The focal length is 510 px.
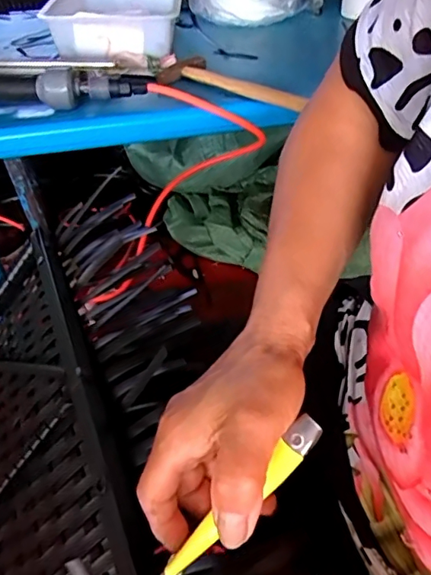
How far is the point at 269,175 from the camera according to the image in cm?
121.2

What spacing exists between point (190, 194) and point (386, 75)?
3.270ft

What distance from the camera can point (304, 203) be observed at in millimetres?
299

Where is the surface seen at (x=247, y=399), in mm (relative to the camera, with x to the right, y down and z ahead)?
(15, 51, 234)

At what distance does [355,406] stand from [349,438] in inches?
0.85

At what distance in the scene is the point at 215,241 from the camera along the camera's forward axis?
45.64 inches

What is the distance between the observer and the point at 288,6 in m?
0.889

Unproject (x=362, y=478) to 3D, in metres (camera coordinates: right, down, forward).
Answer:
(0.089, 0.114, 0.312)

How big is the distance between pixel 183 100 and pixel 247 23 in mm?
374

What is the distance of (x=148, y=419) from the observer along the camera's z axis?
13.95 inches

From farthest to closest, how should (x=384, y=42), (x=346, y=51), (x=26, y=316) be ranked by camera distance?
1. (x=26, y=316)
2. (x=346, y=51)
3. (x=384, y=42)

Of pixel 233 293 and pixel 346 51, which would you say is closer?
pixel 346 51

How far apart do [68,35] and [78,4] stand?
0.160 meters

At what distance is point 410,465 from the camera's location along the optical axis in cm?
24.0

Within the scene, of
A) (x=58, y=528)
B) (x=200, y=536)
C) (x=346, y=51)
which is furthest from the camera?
(x=58, y=528)

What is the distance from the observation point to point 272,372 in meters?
0.244

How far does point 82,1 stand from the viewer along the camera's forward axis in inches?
34.80

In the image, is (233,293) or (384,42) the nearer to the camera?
(384,42)

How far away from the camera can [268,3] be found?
889mm

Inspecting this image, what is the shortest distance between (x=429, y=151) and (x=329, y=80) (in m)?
0.129

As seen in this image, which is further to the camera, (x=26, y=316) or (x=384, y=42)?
(x=26, y=316)

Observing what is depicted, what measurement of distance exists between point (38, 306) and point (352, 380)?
0.304 meters

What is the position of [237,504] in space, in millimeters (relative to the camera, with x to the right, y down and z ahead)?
(9, 89, 215)
